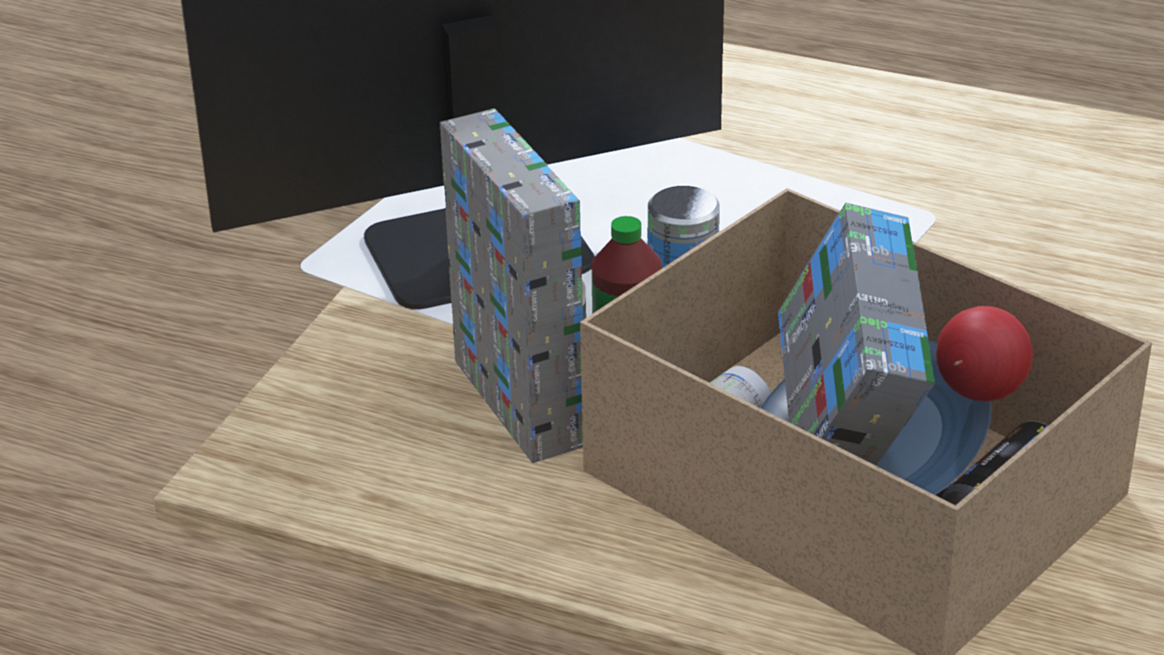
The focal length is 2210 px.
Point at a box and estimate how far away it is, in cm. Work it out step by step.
Location: (515, 282)
Edges: (507, 122), (528, 458)
Size in the image = sqrt((528 - 507)**2 + (458 - 122)**2) = 337 px
Actual size ~ 31.5 cm
Distance from the camera = focal length * actual size / size in the image = 2210 * 31.5 / 337 = 206.6 cm
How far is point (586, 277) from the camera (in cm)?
232.8
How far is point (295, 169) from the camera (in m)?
2.234
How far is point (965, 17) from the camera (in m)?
4.738
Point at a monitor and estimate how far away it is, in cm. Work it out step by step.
Location: (413, 68)
Edges: (196, 116), (721, 116)
Size in the image = 721 - 196 = 525 px
Actual size ~ 57.0 cm
Distance from the camera = focal length * actual size / size in the image = 2210 * 57.0 / 525 = 239.9 cm
